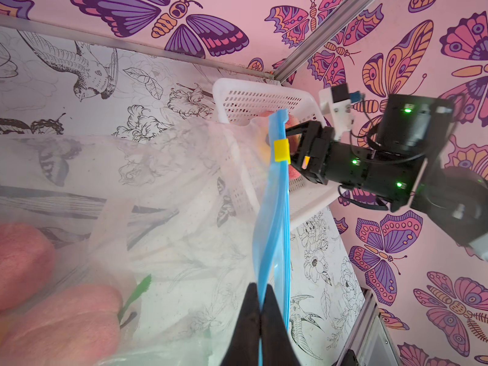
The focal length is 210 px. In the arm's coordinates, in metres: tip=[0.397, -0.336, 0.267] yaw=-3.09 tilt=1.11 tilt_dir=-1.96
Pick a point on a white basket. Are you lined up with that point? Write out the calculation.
White basket: at (243, 98)
Where the gripper would land if it went straight down: (132, 294)
Offset right in the picture: about 0.094 m
Offset up in the picture: about 0.319 m
Picture right, in the arm's axes = (cos(yaw), sin(yaw)) = (cos(-3.09), sin(-3.09)) = (-0.999, -0.052)
Picture up, in the arm's axes = (-sin(yaw), cos(yaw)) = (0.052, -0.999)
Move = offset right * picture right + offset up * picture up = 0.094 * (-0.999, -0.052) + 0.319 * (0.052, -0.999) = (-0.077, -0.324) m
New position = tip + move = (0.397, -0.336) + (-0.077, -0.324) = (0.320, -0.660) m
Distance to move = sqrt((-0.077)^2 + (-0.324)^2) = 0.333 m
Lined up (within 0.02 m)? 0.333 >= 0.02, so no
